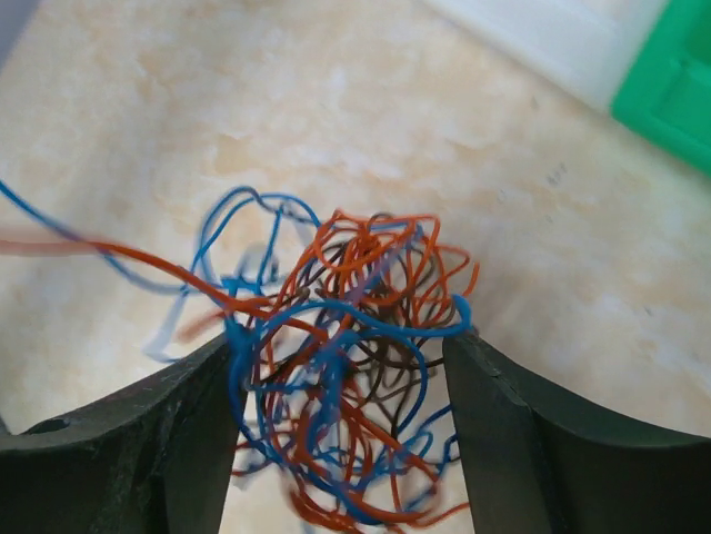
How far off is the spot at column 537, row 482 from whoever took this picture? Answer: Looks like 7.5 cm.
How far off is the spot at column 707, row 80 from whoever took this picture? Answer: Looks like 15.0 cm.
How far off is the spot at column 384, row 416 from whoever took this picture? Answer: Looks like 21.3 cm.
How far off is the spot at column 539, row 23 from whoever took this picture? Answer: Looks like 18.9 cm.
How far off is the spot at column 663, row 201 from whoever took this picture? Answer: Looks like 18.9 cm.
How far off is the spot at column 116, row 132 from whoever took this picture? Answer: Looks like 35.6 cm.
